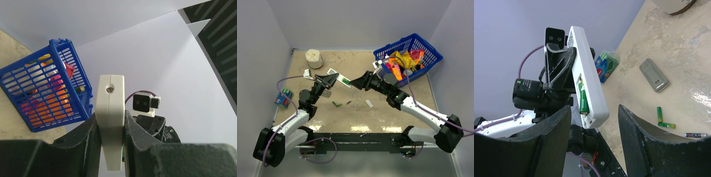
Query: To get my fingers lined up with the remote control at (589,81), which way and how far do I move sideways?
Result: Left 0.005m.
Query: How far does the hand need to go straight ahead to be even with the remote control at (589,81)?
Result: 0.029m.
